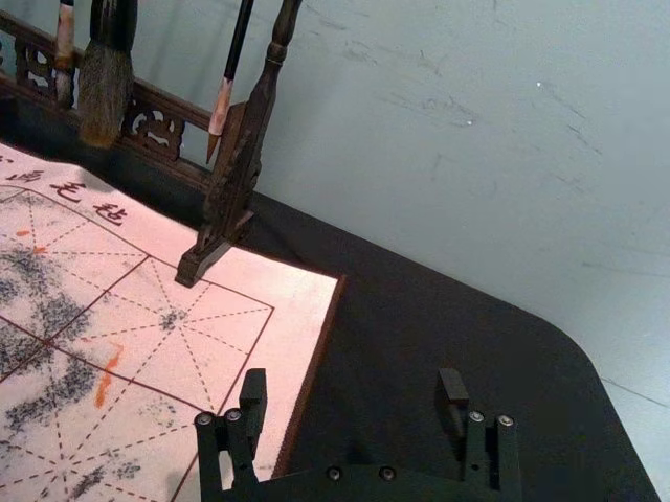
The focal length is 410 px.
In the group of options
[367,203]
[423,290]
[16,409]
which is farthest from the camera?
[367,203]

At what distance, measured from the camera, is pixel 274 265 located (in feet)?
1.131

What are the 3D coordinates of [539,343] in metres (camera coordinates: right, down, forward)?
(0.205, 0.092, 0.406)

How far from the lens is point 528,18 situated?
331mm

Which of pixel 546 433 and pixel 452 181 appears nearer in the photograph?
pixel 546 433

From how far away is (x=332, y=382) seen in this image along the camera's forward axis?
270 mm

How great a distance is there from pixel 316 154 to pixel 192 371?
0.819ft

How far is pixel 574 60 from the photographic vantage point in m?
0.339

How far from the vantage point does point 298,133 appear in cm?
40.6

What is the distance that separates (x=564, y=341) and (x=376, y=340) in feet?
0.778

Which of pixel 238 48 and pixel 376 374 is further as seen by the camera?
pixel 376 374

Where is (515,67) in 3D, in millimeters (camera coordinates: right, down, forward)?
(156, -157, 349)

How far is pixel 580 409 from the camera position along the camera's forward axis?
0.347 meters

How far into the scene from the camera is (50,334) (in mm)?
225

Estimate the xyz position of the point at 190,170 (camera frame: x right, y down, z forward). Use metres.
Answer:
(-0.107, -0.060, 0.308)

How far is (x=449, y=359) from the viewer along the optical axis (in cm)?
33.3

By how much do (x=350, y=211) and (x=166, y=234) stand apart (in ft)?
0.610

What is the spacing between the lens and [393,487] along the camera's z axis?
0.097 metres

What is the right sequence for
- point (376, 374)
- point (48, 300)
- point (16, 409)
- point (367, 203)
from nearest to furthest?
point (16, 409)
point (48, 300)
point (376, 374)
point (367, 203)

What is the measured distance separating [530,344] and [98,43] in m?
0.427

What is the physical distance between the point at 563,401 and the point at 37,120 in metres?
0.542

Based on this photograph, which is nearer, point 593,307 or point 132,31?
point 132,31

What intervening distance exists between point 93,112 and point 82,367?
167mm
